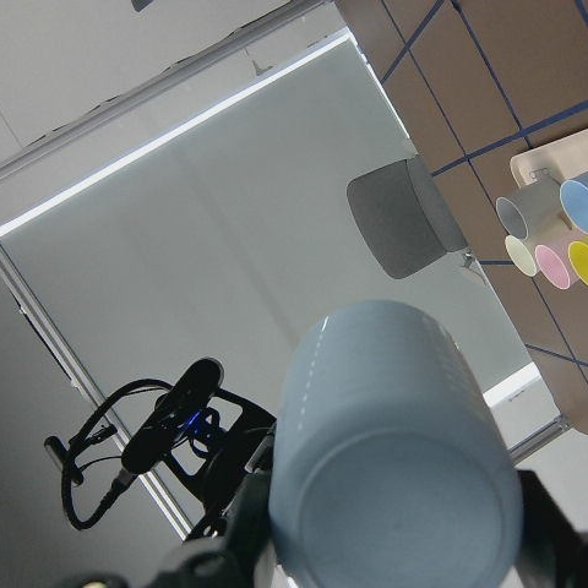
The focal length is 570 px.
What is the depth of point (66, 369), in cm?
122.2
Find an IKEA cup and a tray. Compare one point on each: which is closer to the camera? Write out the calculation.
IKEA cup: pixel (526, 211), depth: about 83.7 cm
Tray: pixel (581, 152), depth: about 76.1 cm
Compare the depths: 76.1 < 83.7
Closer: tray
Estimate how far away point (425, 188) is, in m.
1.944
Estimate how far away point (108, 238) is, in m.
2.109
